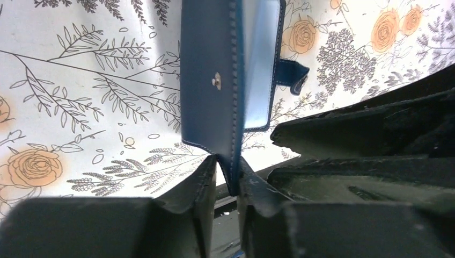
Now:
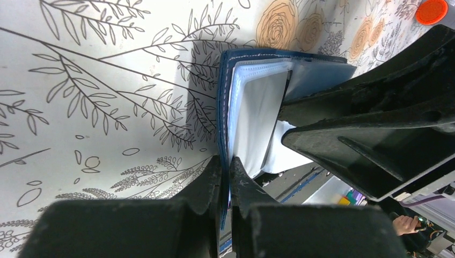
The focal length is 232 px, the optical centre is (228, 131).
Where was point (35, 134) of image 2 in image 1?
[98, 121]
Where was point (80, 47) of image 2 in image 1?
[115, 72]
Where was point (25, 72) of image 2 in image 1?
[91, 88]
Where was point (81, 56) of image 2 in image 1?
[116, 77]
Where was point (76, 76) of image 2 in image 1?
[114, 88]
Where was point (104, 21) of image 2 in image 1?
[125, 57]
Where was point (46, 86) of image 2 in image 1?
[100, 95]
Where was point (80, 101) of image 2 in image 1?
[118, 102]
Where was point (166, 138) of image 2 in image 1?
[178, 128]
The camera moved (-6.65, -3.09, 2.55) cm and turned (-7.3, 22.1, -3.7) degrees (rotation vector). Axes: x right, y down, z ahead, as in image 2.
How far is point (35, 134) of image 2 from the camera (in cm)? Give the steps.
In image 1: (98, 121)
Lens distortion: small
Without the rotation = (98, 121) rotated by (7.3, -22.1, 3.7) degrees = (-65, 65)
Disparity in x = -65 − 35 = -100 px
Pixels from centre = -65 − 228 = -293 px
Depth = (focal length × move right − pixels from centre × move ahead) ÷ disparity = (232 × (-6.65) − (-293) × 2.55) ÷ (-100) = (-1542.8 − (-747.15)) ÷ (-100) = -795.65 ÷ (-100) = 8.0 cm
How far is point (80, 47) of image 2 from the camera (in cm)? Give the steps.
In image 1: (115, 72)
Lens distortion: small
Without the rotation = (115, 72) rotated by (7.3, -22.1, 3.7) degrees = (-35, -3)
Disparity in x = -35 − 80 = -115 px
Pixels from centre = -35 − 228 = -263 px
Depth = (focal length × move right − pixels from centre × move ahead) ÷ disparity = (232 × (-6.65) − (-263) × 2.55) ÷ (-115) = (-1542.8 − (-670.65)) ÷ (-115) = -872.15 ÷ (-115) = 7.6 cm
